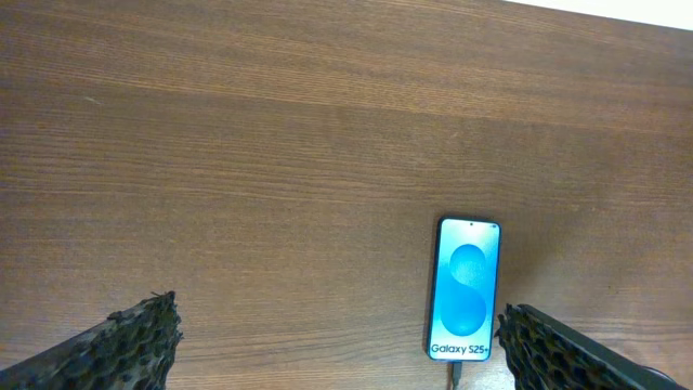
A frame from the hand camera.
Query: Under 0.3 m from the camera, the surface at (388, 193)? Answer yes or no.
Result: No
Query: How far does the surface at (315, 336) lie from the point of view of this shot in meters? A rough figure will do.
Result: 0.37
Query: How far off is the surface at (222, 282) from whoever took this picture in meters? A rough figure will do.
Result: 0.35
